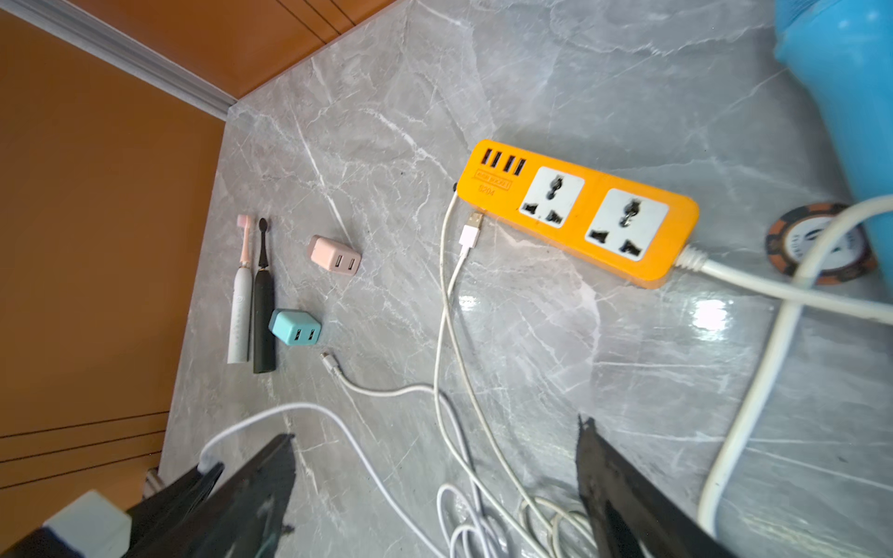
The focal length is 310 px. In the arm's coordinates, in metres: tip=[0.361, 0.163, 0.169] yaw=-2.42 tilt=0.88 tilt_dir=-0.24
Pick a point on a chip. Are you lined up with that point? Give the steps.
Chip: at (782, 247)
Where the gripper would land, going straight down: (564, 392)
Offset right in the picture: about 0.120 m
Offset up in the picture: about 0.080 m
Picture right, in the arm's axes = (cos(yaw), sin(yaw)) = (cos(-2.42), sin(-2.42)) = (-0.751, -0.661)
Picture up, in the arm's axes = (-sin(yaw), cos(yaw)) = (0.661, -0.751)
Move = offset right * picture right + offset up * picture up = 0.120 * (-0.751, -0.661) + 0.080 * (0.661, -0.751) = (-0.037, -0.139) m
New position = tip + move = (0.361, 0.163) + (-0.037, -0.139) = (0.324, 0.024) m
Length of the move = sqrt((-0.037)^2 + (-0.139)^2) = 0.144 m
Lined up (within 0.02 m)? 0.144 >= 0.02, so no
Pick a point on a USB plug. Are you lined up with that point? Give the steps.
USB plug: at (470, 231)
Where the gripper would land, going straight down: (564, 392)
Offset right in the picture: about -0.068 m
Offset up in the picture: about 0.124 m
Picture right, in the arm's axes = (cos(yaw), sin(yaw)) = (cos(-2.42), sin(-2.42)) = (-0.751, -0.661)
Picture up, in the arm's axes = (-sin(yaw), cos(yaw)) = (0.661, -0.751)
Move = offset right * picture right + offset up * picture up = -0.068 * (-0.751, -0.661) + 0.124 * (0.661, -0.751) = (0.133, -0.048) m
New position = tip + move = (0.361, 0.163) + (0.133, -0.048) = (0.494, 0.115) m
Length of the move = sqrt(0.133^2 + (-0.048)^2) = 0.141 m
Lined up (within 0.02 m)? 0.141 >= 0.02, so no
